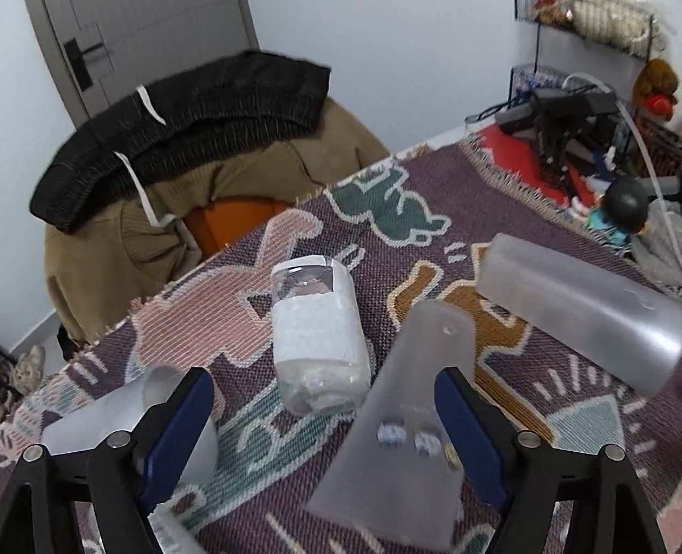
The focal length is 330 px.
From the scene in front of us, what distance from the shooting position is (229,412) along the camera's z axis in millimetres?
233

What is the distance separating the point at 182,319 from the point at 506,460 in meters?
0.268

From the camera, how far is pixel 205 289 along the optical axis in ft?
0.902

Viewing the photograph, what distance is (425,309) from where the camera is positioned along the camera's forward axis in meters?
0.214

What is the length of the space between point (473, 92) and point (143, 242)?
0.805 meters

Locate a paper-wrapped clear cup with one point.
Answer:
(319, 332)

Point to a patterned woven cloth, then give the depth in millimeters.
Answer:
[590, 424], 186 millimeters

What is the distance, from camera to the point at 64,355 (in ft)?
3.436

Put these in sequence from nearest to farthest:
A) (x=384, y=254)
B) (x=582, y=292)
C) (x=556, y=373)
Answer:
(x=582, y=292) → (x=556, y=373) → (x=384, y=254)

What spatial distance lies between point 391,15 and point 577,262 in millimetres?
868

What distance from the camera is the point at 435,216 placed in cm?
34.7

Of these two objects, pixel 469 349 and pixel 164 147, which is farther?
pixel 164 147

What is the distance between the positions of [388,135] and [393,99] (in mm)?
145

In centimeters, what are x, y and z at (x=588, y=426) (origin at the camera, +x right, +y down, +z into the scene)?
(19.4, 11.4, 18.6)

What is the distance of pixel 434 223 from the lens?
340mm

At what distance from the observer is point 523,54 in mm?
531

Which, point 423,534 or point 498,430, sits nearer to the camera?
point 498,430

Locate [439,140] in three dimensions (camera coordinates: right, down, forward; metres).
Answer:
(0.154, -0.211, 0.470)

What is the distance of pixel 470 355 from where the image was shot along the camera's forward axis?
0.200 metres
